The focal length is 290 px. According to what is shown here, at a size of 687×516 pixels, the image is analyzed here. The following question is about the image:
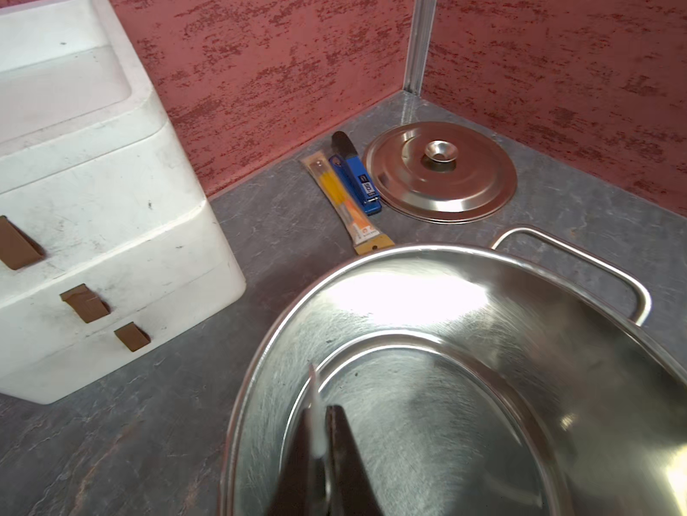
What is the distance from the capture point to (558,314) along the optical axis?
0.222m

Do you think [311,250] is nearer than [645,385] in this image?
No

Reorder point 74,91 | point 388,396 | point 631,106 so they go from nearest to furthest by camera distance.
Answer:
point 74,91 → point 388,396 → point 631,106

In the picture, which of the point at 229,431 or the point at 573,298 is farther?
the point at 573,298

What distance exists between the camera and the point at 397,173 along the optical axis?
0.514 metres

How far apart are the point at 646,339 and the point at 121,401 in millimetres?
469

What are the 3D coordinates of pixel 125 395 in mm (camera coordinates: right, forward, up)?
(-254, 319, -149)

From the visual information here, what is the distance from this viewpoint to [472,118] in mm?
698

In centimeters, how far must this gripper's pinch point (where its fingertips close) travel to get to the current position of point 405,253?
15.2

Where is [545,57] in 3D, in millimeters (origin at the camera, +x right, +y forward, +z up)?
(361, 547, 338)

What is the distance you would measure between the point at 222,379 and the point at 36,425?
20.7cm

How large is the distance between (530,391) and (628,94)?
0.518 meters

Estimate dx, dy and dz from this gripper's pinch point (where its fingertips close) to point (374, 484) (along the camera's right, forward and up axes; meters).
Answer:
(0.036, 0.184, -0.152)

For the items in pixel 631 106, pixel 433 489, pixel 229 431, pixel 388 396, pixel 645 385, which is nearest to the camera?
pixel 229 431

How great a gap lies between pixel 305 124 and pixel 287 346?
1.668ft

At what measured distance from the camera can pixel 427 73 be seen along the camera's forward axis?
720mm

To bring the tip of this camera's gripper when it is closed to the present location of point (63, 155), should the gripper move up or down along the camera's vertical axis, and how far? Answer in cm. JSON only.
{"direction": "up", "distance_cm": 11.5}

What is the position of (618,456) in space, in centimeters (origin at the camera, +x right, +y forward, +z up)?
(18.4, 20.9, -12.4)

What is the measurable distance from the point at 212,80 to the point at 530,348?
0.507 meters

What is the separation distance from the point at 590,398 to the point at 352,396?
20.1cm

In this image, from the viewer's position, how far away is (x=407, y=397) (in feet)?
1.058

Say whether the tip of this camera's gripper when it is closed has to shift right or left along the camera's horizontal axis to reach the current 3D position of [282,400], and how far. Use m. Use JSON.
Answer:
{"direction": "left", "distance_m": 0.040}

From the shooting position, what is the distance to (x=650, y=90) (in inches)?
18.88

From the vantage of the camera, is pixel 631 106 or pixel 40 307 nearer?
pixel 40 307

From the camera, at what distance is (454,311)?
27.5 centimetres

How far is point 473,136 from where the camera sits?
57.7cm

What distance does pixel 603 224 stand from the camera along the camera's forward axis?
46.3 centimetres
